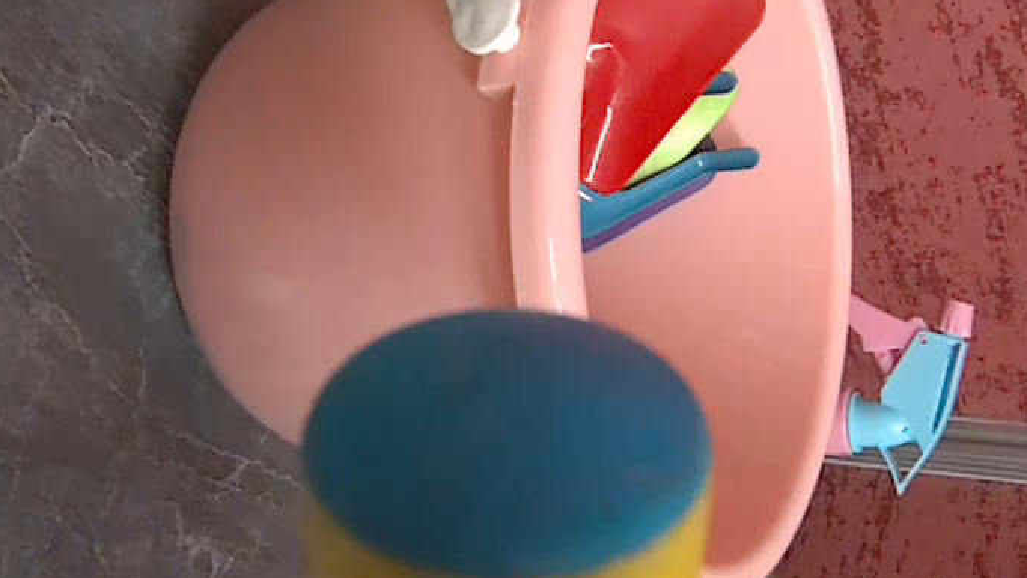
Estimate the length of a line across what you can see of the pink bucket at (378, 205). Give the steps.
Physical span ≈ 23.6 cm
Edge pixels: (245, 26), (850, 273)
Span in the image = √((850 - 245)² + (273 - 26)²) = 653 px
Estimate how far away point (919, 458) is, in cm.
46.9
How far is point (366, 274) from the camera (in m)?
0.28
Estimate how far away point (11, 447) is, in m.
0.31
